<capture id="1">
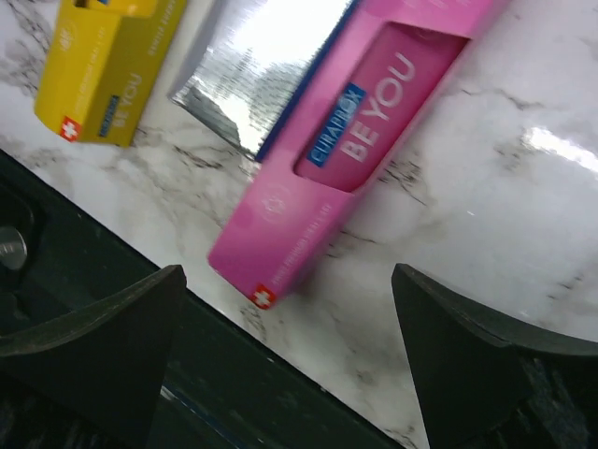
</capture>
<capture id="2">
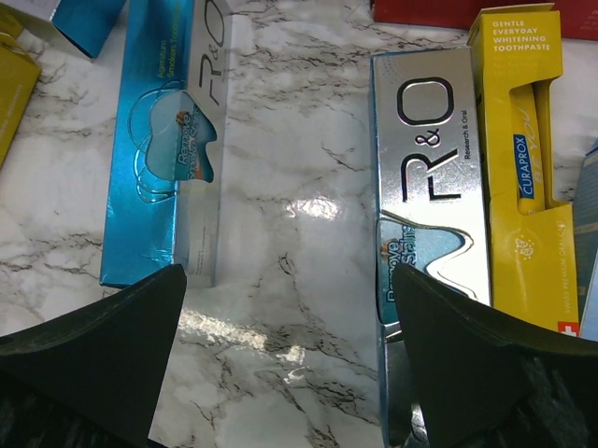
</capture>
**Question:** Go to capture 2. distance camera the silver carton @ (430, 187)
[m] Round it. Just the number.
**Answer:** 0.17

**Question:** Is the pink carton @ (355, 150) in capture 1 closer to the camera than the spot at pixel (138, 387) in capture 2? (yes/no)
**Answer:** no

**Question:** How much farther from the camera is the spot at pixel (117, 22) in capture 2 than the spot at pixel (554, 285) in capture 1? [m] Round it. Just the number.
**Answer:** 0.12

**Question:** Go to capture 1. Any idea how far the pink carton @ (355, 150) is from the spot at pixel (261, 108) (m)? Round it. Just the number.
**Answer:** 0.04

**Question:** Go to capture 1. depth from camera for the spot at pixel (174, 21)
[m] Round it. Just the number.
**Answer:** 0.18

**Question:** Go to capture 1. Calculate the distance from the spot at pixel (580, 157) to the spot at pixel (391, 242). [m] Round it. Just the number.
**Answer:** 0.08

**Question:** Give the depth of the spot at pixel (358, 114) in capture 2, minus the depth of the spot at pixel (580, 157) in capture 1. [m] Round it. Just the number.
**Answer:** 0.08

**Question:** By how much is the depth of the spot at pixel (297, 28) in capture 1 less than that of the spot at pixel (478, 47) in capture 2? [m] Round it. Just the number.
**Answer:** 0.06

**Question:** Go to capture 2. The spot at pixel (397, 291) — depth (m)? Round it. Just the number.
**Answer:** 0.14

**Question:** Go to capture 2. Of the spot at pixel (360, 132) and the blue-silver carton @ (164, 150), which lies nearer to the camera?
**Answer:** blue-silver carton @ (164, 150)

